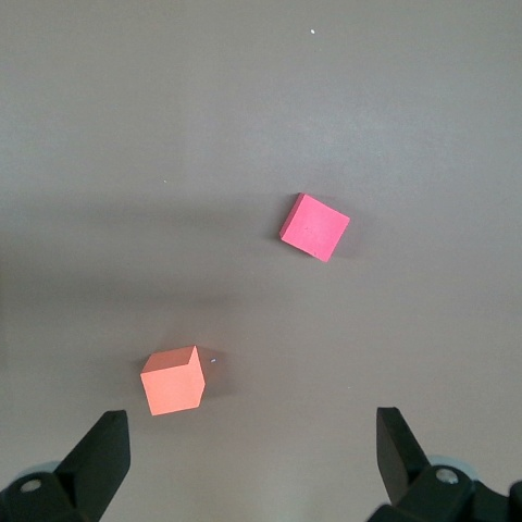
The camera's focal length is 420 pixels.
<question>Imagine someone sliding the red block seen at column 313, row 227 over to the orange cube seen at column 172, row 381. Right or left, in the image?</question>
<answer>left</answer>
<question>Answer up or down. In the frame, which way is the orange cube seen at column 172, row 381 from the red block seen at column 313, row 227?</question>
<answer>down</answer>
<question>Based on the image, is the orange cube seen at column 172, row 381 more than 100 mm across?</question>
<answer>no</answer>
